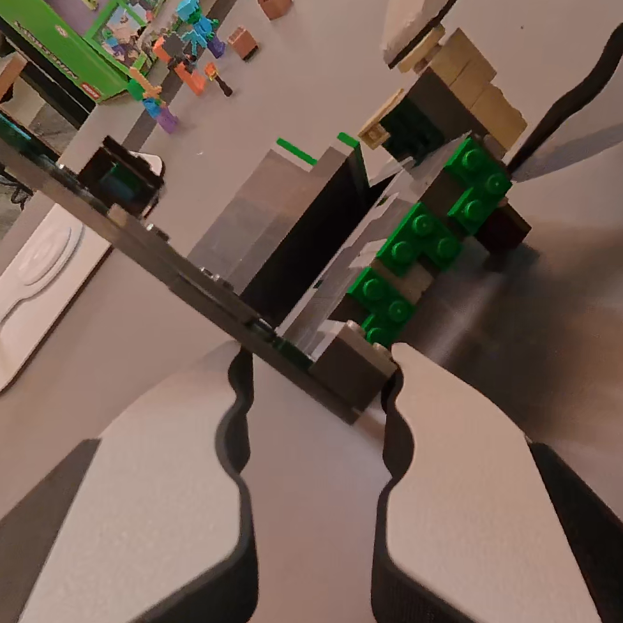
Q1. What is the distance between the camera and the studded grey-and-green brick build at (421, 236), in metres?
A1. 0.127 metres

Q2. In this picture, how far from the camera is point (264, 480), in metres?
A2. 0.197 metres

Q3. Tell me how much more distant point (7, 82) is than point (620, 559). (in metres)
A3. 1.473 metres

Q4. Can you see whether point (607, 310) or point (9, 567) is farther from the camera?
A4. point (607, 310)

